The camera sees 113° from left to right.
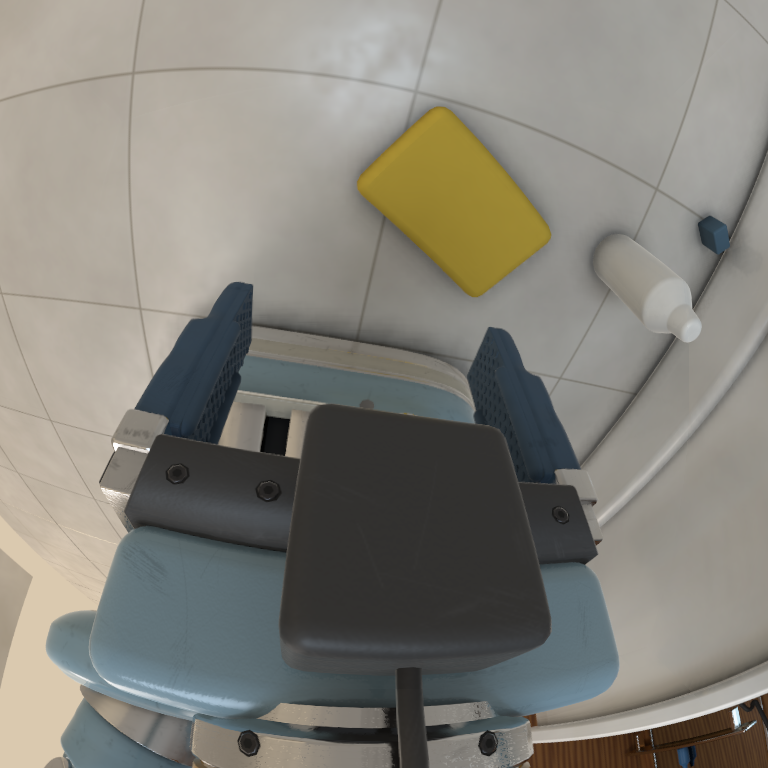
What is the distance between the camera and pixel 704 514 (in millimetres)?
407

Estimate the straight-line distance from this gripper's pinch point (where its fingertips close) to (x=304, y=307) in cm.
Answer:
35.2

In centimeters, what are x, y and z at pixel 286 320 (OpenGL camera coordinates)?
(-12.9, 8.4, -49.8)

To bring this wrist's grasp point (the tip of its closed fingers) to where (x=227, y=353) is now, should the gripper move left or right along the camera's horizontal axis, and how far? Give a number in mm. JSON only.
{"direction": "left", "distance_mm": 41}

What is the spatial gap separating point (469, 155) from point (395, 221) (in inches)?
4.13

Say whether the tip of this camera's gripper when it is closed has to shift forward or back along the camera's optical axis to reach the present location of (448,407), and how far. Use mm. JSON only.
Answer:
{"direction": "forward", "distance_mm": 296}

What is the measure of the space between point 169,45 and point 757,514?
0.889 meters

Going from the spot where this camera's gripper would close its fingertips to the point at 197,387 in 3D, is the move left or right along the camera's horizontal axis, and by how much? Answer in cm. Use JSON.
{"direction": "left", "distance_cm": 4.3}

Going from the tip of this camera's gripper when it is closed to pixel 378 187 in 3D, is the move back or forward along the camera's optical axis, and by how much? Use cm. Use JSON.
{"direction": "forward", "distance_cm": 20.0}

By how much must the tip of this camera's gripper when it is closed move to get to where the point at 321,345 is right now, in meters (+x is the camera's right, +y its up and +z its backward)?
(-0.071, 0.027, -0.319)

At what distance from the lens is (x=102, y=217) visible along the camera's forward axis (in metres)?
0.379

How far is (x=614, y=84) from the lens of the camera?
0.289m

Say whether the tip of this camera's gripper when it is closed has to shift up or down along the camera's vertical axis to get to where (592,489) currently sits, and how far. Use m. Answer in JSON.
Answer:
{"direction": "down", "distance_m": 0.050}

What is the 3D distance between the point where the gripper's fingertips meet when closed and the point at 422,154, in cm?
27.3

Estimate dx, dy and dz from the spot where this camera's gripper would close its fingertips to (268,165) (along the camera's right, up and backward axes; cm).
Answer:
(-11.9, 21.7, -20.8)

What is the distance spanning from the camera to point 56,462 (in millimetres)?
730

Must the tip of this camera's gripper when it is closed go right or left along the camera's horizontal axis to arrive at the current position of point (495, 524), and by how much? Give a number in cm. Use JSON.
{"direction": "right", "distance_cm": 2.1}

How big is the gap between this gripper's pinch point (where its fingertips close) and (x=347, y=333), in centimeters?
36.3

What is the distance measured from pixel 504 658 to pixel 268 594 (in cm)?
3.5

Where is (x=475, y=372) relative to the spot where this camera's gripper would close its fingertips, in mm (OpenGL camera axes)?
(45, -16, -4)
